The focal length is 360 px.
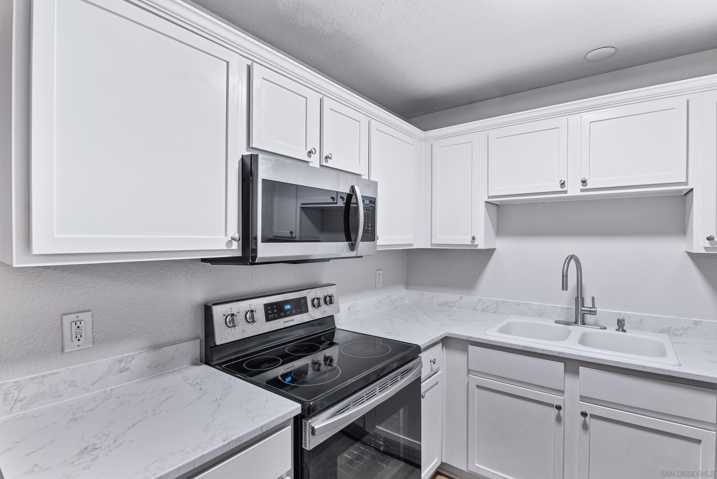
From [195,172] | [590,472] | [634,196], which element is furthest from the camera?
[634,196]

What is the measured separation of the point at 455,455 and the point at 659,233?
1701 mm

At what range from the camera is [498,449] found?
193cm

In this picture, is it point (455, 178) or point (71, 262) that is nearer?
point (71, 262)

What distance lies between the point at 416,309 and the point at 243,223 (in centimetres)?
173

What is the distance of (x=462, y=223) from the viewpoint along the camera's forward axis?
236 centimetres

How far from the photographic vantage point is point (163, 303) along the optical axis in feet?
4.76

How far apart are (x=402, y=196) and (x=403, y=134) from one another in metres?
0.40

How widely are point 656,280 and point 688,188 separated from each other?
569 mm

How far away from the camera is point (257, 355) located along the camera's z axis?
165 centimetres

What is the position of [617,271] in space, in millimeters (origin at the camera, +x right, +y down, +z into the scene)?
(1531, 191, 2125)

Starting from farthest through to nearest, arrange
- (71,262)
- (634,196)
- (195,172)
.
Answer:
1. (634,196)
2. (195,172)
3. (71,262)

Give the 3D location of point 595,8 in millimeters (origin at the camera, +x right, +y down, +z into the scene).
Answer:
(1023, -997, 1553)

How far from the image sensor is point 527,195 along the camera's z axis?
215cm

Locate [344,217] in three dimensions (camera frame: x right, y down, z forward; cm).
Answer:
(-7, -11, 172)

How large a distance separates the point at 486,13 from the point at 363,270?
162cm

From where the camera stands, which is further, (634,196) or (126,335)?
(634,196)

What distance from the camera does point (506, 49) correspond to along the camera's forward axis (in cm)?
189

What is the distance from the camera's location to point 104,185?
1.00m

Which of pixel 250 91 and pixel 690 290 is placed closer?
pixel 250 91

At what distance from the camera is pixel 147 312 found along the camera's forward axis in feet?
4.60

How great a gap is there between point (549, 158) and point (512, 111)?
1.98 feet

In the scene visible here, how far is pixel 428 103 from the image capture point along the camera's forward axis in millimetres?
2682
